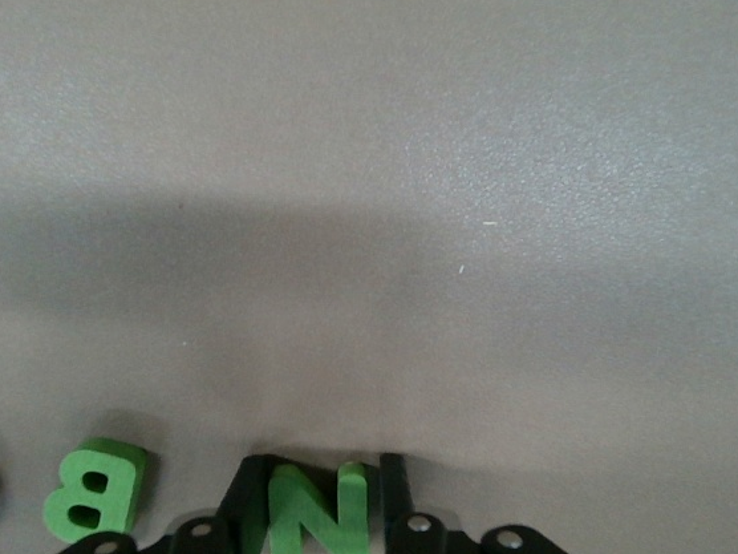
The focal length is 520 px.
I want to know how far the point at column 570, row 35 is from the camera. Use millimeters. 141 mm
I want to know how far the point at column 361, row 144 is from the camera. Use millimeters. 143 mm
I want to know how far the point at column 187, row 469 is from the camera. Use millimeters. 153 mm
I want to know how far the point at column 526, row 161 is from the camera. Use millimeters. 144 mm
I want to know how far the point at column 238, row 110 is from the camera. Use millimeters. 141 mm
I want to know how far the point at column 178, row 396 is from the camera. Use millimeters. 150 mm
